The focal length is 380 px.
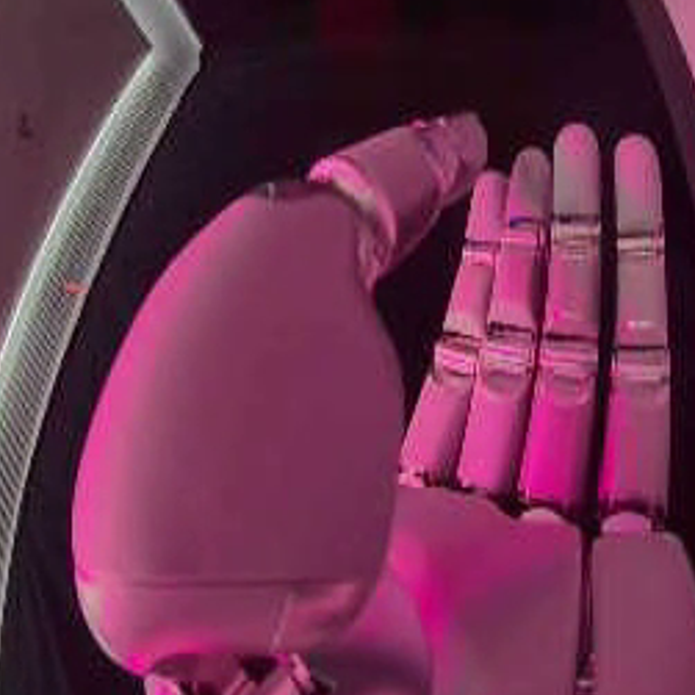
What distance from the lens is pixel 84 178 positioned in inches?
52.79

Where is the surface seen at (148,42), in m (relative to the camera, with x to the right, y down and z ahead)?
(-0.940, -1.057, 1.333)

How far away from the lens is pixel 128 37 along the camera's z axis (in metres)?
1.260

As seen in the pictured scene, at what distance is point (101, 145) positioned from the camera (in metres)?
1.346

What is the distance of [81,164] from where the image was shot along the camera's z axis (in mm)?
1318

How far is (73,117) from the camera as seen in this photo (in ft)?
4.013

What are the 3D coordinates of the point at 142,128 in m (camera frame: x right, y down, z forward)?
(-0.956, -0.757, 1.448)

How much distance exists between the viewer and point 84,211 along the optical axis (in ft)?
4.530

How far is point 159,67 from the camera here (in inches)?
55.33

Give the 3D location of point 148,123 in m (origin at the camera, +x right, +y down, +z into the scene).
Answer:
(-0.938, -0.784, 1.459)

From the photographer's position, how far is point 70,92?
1.176 meters

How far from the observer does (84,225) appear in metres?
1.399
